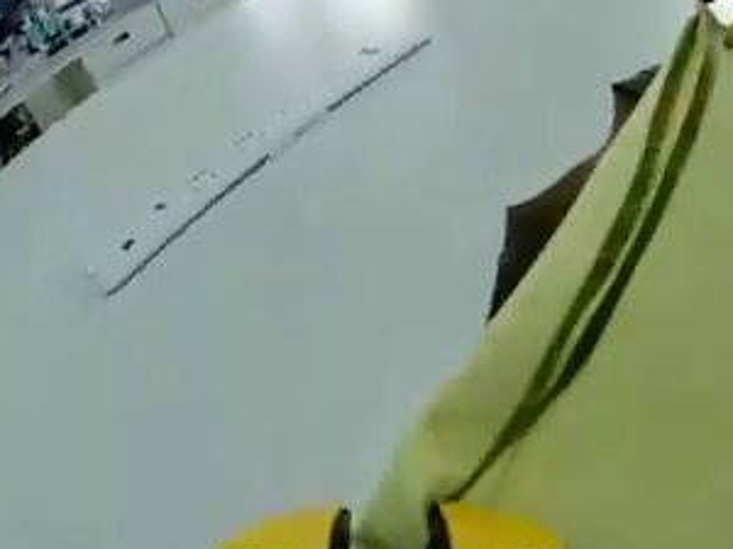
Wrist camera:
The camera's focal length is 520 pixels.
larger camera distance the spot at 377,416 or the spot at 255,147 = the spot at 255,147
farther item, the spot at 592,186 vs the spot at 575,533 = the spot at 592,186
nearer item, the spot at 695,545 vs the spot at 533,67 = the spot at 695,545
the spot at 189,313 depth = 8.9 inches
